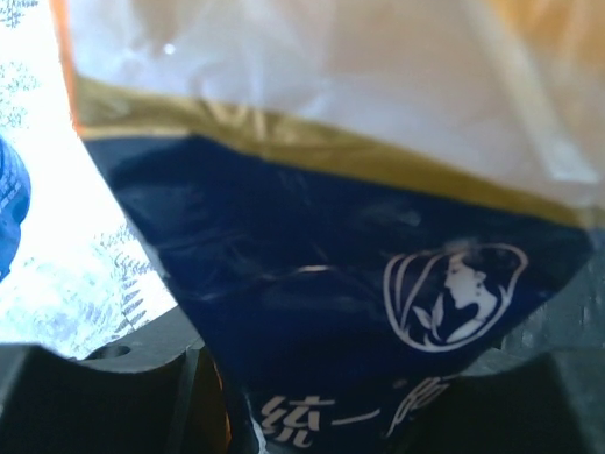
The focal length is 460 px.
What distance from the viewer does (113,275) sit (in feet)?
0.713

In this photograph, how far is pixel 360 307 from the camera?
0.052m

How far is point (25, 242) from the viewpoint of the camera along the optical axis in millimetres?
221

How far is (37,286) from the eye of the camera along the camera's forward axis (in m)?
0.213

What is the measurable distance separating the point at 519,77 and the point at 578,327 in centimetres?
22.7

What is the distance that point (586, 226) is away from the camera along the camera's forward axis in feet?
0.150

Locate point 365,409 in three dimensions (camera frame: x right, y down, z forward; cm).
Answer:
(0.9, 2.5, 6.4)

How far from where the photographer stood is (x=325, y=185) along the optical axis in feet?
0.146

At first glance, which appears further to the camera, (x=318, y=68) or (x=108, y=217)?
(x=108, y=217)

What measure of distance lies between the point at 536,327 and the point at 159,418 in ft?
0.702

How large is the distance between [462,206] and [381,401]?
0.104 ft

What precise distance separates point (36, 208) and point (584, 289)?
280 millimetres

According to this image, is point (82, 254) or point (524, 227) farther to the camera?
point (82, 254)

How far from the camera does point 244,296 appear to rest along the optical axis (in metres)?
0.052

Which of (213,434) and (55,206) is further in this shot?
(55,206)

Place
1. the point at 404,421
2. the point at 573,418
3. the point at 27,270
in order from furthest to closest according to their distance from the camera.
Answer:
the point at 27,270 > the point at 404,421 > the point at 573,418

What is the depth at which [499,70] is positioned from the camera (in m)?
0.041

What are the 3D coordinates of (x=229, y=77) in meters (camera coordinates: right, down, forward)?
(-0.007, -0.014, 0.041)

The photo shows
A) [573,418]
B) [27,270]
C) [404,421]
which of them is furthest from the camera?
[27,270]

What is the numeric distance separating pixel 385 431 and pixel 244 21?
5.9 cm

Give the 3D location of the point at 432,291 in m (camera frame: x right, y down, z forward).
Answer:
(0.015, 0.007, 0.051)

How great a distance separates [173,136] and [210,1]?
1.2 cm

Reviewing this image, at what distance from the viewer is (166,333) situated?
85 millimetres
